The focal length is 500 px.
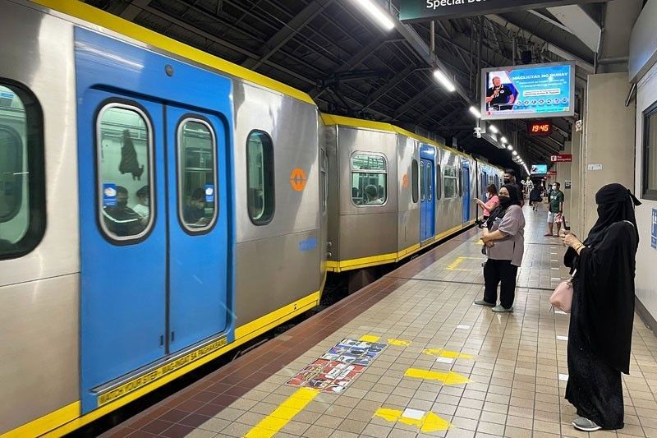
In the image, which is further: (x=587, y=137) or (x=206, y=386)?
(x=587, y=137)

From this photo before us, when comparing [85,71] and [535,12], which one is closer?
[85,71]

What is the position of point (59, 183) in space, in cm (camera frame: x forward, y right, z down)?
(278, -150, -20)

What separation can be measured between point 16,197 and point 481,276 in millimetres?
7885

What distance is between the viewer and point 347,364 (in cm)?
464

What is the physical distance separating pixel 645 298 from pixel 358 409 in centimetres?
427

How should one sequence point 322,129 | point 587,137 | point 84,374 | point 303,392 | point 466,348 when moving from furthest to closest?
point 587,137 > point 322,129 > point 466,348 > point 303,392 > point 84,374

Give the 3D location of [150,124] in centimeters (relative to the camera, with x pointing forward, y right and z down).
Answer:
(352, -126, -67)

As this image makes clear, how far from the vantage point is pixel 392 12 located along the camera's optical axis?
657 centimetres

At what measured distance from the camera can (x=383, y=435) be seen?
3342 mm

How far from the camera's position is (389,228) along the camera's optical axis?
30.6 ft

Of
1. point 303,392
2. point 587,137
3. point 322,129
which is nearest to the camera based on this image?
point 303,392

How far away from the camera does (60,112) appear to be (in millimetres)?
2795

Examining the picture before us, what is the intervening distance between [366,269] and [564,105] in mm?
6302

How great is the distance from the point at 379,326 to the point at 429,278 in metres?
3.24

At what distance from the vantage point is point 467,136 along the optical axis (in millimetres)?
32469

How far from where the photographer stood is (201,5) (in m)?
8.34

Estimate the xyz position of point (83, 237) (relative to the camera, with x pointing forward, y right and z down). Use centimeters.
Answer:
(293, -145, 11)

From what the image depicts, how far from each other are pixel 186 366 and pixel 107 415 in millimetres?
630

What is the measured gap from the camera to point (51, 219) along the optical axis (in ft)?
8.97

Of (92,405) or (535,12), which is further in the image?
(535,12)

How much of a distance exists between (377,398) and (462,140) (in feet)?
104

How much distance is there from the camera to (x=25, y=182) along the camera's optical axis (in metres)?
2.64
